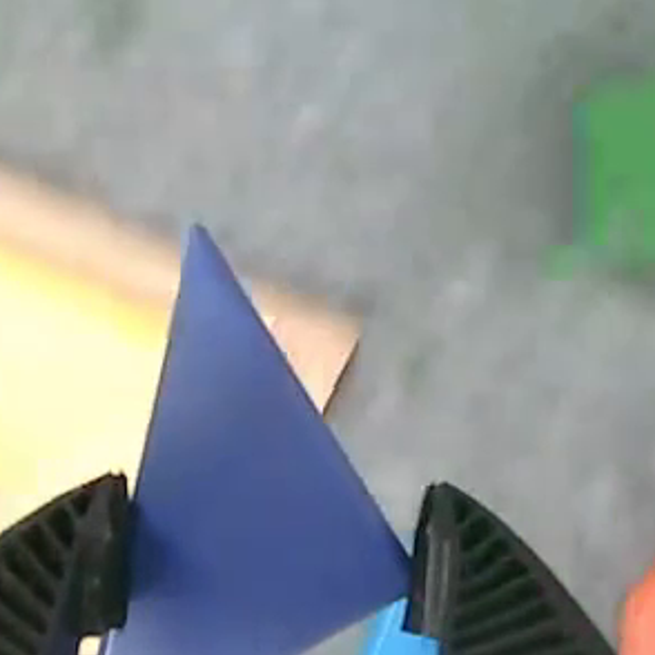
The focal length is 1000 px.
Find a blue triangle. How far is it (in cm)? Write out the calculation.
Location: (228, 419)
Edge pixels: (135, 497), (405, 556)
Apparent size = sqrt((405 - 135)**2 + (556 - 497)**2) = 276 px
Actual size ~ 3.4 cm
Distance = focal length * actual size / apparent size = 1000 * 3.4 / 276 = 12.3 cm
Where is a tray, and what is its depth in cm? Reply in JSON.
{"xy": [21, 201], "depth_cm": 20.8}
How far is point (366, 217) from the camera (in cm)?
21.2
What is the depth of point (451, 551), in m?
0.115
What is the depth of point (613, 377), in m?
0.218
